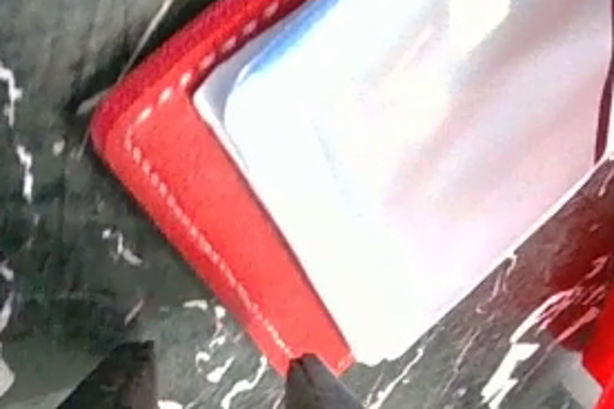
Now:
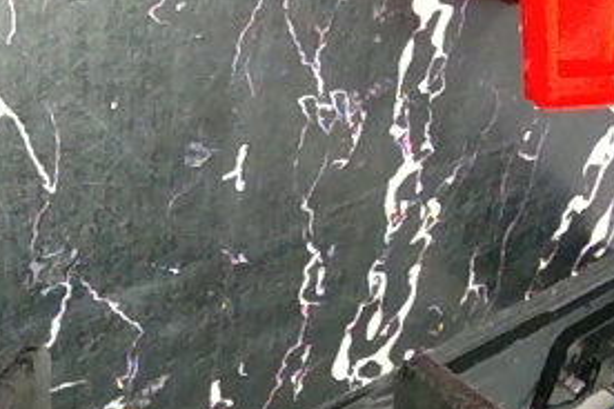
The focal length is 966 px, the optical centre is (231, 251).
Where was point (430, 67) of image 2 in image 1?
out of view
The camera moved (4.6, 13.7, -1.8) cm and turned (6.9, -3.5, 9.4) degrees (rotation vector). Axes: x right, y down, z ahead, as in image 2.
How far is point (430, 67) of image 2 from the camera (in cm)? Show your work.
Same point in image 1: out of view, so can't triangulate
Depth ≈ 31.9 cm
